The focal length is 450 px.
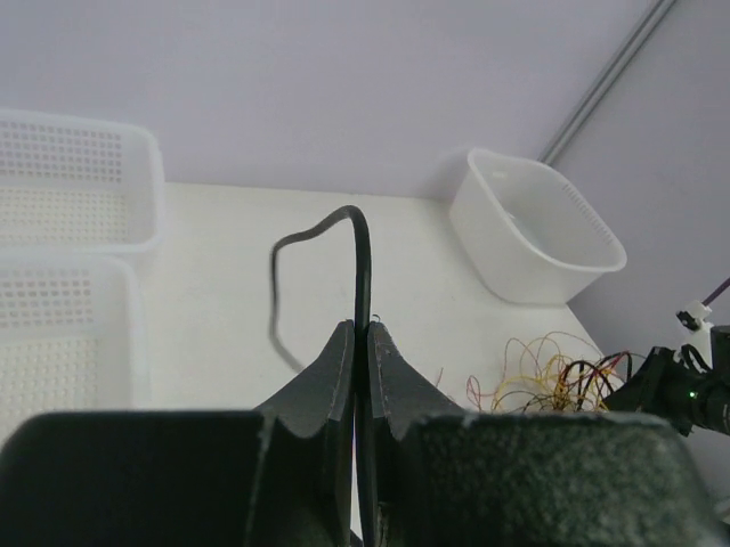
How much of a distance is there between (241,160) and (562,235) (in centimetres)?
73.2

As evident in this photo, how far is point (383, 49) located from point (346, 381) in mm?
745

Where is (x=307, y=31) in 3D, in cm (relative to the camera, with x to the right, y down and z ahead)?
(-6.2, -38.1, 65.5)

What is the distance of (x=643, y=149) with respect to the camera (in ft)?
2.821

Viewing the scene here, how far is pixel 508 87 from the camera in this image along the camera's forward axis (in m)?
0.856

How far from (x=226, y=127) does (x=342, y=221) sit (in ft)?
0.894

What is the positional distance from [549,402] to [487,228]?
340 mm

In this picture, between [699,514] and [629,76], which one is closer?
[699,514]

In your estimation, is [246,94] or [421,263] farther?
[421,263]

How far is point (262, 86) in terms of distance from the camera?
2.306 feet

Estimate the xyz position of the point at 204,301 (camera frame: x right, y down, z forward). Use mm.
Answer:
(-212, 20, 653)

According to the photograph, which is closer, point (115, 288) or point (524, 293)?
point (115, 288)

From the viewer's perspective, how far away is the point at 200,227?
0.747m

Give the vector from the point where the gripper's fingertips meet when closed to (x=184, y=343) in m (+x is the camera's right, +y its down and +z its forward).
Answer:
(-0.220, 0.057, 0.451)

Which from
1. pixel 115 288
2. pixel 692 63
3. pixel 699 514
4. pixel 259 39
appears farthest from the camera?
pixel 692 63

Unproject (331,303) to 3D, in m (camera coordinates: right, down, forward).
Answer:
(-0.032, 0.026, 0.728)

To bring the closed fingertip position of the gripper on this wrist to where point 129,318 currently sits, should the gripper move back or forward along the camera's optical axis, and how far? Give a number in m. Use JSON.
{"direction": "forward", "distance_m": 0.338}

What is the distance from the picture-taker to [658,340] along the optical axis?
2.780ft

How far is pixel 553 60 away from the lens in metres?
0.841

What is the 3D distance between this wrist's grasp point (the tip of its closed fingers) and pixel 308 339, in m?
0.526

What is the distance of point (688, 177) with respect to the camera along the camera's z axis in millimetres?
790

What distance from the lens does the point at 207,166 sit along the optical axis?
0.792 metres

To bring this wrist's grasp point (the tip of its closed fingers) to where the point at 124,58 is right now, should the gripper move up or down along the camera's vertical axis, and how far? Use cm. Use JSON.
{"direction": "up", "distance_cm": 33.3}

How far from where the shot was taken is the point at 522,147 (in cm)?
100.9

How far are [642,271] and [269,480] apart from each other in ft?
3.364

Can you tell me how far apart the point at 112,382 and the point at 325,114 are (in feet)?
1.782

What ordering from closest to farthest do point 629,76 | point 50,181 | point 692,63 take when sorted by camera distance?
1. point 50,181
2. point 692,63
3. point 629,76
